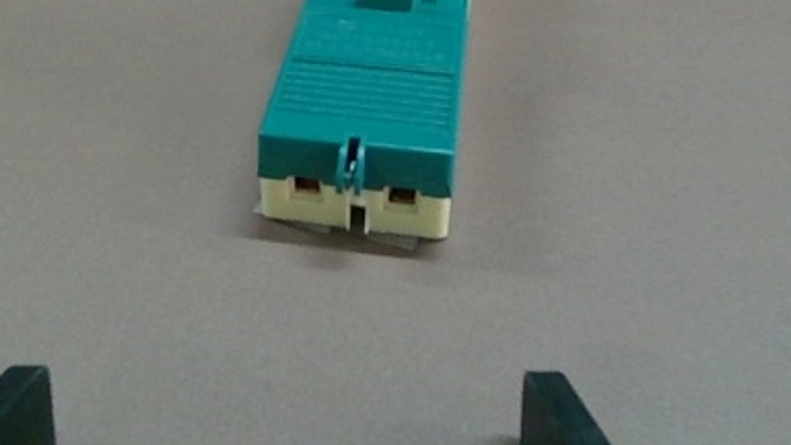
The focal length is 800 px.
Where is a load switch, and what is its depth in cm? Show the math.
Location: (380, 62)
Edge pixels: (299, 16), (467, 33)
Apparent size = sqrt((467 - 299)^2 + (33 - 16)^2) = 169 px
True size: about 4.3 cm
Distance from the camera = focal length * true size / apparent size = 800 * 4.3 / 169 = 20.4 cm
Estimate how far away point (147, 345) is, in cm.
16.5
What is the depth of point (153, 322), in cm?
16.9
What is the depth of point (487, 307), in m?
0.172
